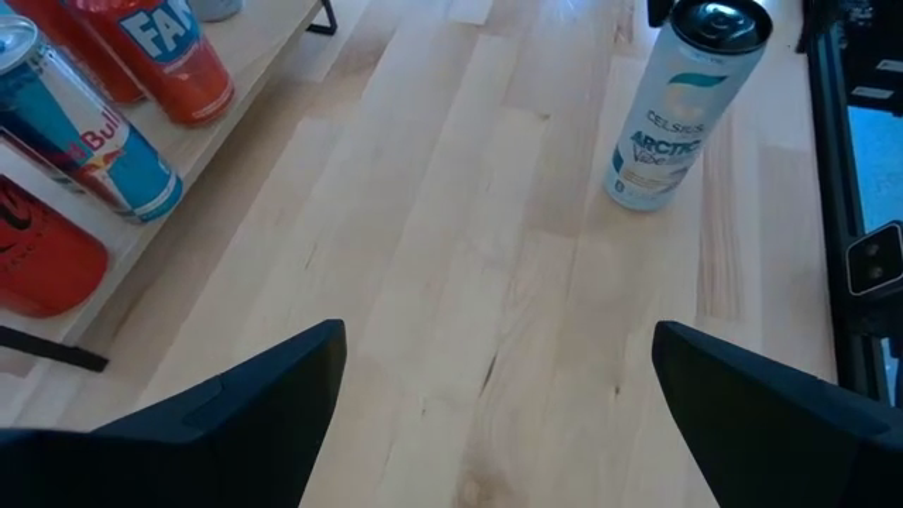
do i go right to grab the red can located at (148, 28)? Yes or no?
No
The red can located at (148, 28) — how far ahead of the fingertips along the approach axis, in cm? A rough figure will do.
Approx. 24 centimetres
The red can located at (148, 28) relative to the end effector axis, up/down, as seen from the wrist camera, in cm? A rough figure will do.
Up 10 centimetres
